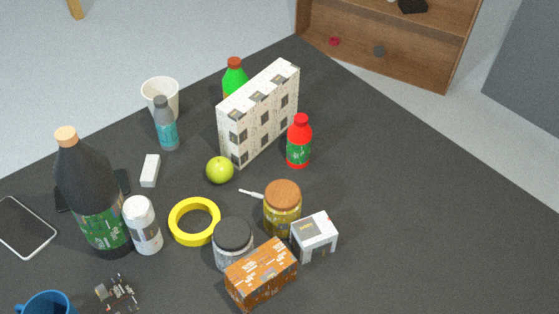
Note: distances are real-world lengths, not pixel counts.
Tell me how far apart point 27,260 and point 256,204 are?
1.500 feet

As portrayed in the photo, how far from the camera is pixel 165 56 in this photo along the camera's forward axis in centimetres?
229.2

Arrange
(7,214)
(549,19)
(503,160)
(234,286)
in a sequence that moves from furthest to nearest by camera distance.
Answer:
(503,160) → (549,19) → (7,214) → (234,286)

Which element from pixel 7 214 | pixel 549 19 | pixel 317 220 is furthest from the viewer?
pixel 549 19

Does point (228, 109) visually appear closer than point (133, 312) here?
No

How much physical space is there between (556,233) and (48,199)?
1064 millimetres

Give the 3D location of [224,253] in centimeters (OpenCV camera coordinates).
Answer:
(-9.7, 17.0, 82.9)

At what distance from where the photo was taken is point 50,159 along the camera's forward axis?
1.068 m

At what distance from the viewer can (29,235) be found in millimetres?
930

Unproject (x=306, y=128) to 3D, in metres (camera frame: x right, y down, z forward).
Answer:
(0.057, -0.060, 0.991)

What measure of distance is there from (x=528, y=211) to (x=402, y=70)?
1358 mm

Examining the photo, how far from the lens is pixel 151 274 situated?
0.891 metres

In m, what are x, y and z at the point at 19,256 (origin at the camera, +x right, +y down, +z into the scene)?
(-0.501, 0.193, 0.906)

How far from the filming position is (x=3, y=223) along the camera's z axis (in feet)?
3.103

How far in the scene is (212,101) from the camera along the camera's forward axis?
1206 mm

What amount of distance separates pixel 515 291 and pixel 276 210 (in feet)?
1.558

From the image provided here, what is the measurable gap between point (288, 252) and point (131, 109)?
1427 mm

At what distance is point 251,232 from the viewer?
839 mm

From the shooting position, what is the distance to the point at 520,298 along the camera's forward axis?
87.7 cm

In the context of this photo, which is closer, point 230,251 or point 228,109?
point 230,251

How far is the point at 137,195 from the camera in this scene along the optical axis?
845mm

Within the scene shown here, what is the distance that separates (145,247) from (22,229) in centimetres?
26.7
